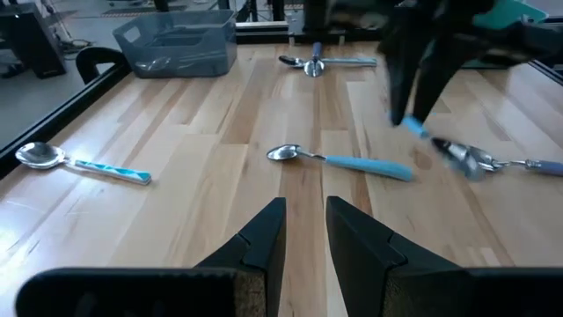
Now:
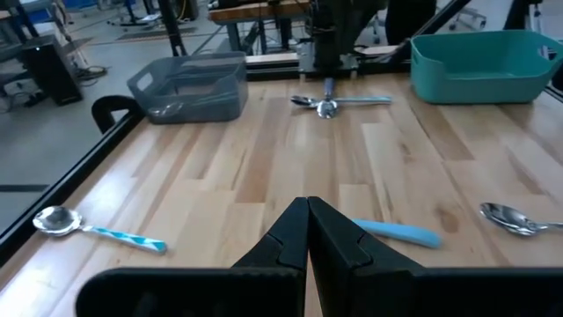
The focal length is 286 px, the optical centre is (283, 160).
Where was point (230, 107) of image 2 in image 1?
[218, 65]
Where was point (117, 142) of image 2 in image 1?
[102, 93]
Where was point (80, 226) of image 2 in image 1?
[64, 161]
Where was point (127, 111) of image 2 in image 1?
[112, 64]
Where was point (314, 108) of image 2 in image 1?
[301, 68]
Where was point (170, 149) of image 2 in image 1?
[156, 99]
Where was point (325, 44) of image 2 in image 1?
[315, 6]
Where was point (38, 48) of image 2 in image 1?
[17, 16]
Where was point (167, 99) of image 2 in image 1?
[155, 52]
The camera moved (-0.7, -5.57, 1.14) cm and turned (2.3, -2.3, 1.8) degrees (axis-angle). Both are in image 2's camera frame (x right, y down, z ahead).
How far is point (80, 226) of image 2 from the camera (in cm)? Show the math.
In image 1: (64, 161)
Lens distortion: small
With the camera's turn undone = (64, 161) rotated by (-2.3, 2.3, -1.8) degrees = (82, 179)
Shift in y = 179 - 226 = -47 px
Pixels from centre = 179 - 160 = 19 px
Depth = (focal length · move down - pixels from centre · move ahead) / shift = (286 · (-5.57) - 19 · 1.14) / (-47) = (-1593.02 - 21.66) / (-47) = -1614.68 / (-47) = 34.4 cm
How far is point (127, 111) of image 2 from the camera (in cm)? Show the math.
In image 1: (112, 64)
Lens distortion: small
With the camera's turn undone = (112, 64) rotated by (-2.3, 2.3, -1.8) degrees = (127, 84)
Shift in y = 84 - 111 = -27 px
Pixels from centre = 84 - 160 = -76 px
Depth = (focal length · move down - pixels from centre · move ahead) / shift = (286 · (-5.57) - (-76) · 1.14) / (-27) = (-1593.02 - (-86.64)) / (-27) = -1506.38 / (-27) = 55.8 cm
